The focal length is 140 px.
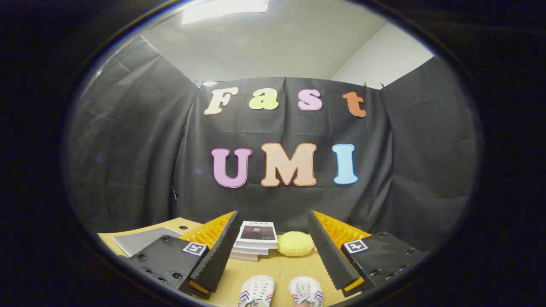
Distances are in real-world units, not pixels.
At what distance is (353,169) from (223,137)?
1.024 meters

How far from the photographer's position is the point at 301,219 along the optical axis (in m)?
0.868

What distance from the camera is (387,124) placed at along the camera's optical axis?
0.902 m

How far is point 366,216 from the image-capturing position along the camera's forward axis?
77.6 centimetres

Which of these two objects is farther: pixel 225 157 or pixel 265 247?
pixel 225 157

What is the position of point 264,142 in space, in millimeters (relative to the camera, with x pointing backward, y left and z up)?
(-1008, 87, 136)

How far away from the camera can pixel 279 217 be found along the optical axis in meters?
0.896

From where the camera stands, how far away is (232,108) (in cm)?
110.6

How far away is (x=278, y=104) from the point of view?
1.060 metres

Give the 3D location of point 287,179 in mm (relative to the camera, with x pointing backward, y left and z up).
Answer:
(-936, -77, -158)

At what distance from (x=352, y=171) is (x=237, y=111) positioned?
1054mm

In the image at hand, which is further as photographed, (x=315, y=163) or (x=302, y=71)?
(x=302, y=71)

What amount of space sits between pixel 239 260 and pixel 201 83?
6.022 ft

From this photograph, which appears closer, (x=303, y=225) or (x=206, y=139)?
(x=303, y=225)

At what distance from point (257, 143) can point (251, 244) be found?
0.763 m

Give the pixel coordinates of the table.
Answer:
(273, 268)

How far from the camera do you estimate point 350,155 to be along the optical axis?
0.912m

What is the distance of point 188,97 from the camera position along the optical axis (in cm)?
107.3
